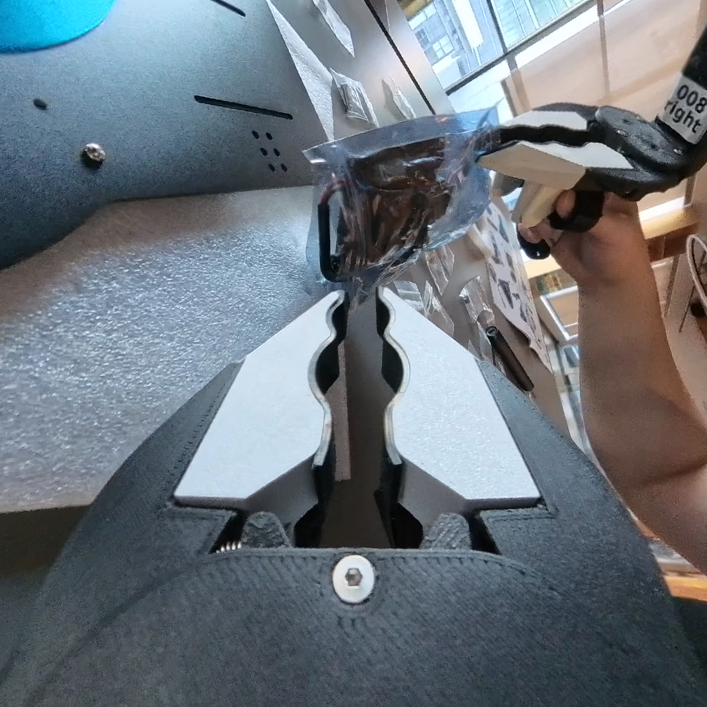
Prompt: Which is more close to camera, the point at <608, 36> or the point at <296, 169>?
Response: point at <296, 169>

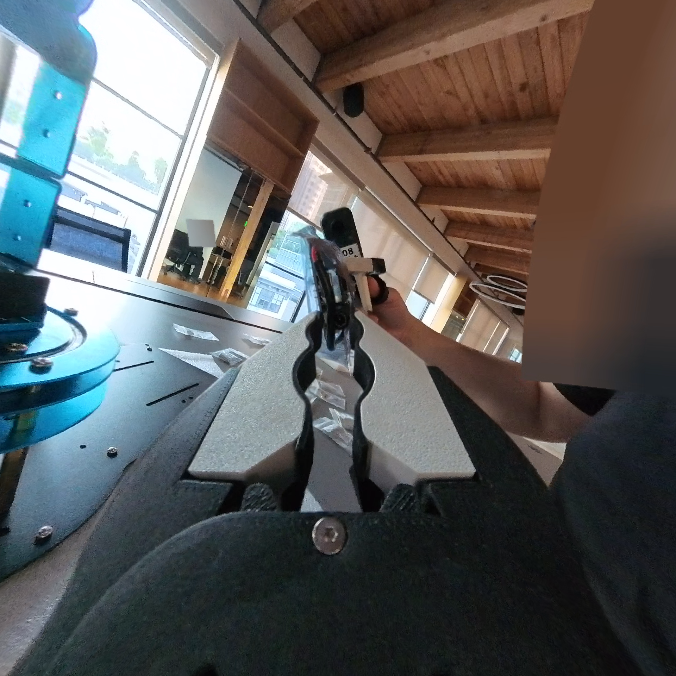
Prompt: Which is more close to camera, the point at <61, 202> or the point at <27, 534>?
Response: point at <27, 534>

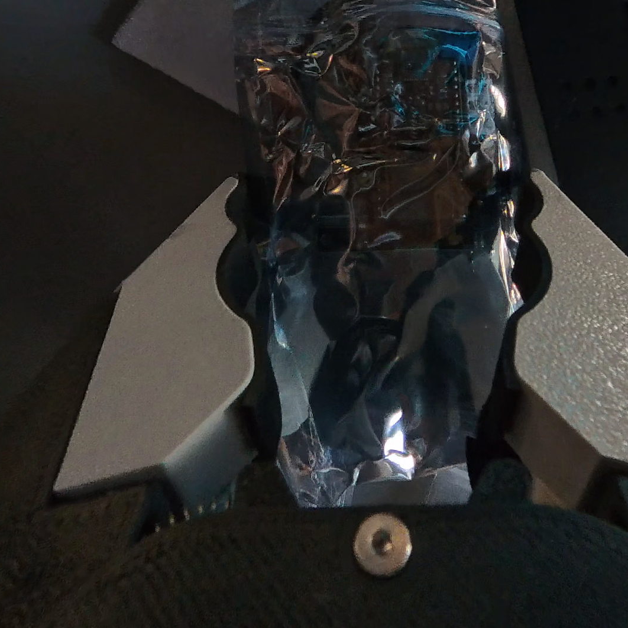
Prompt: Which is more close to camera, the point at <346, 117> or the point at <440, 572>?
Response: point at <440, 572>

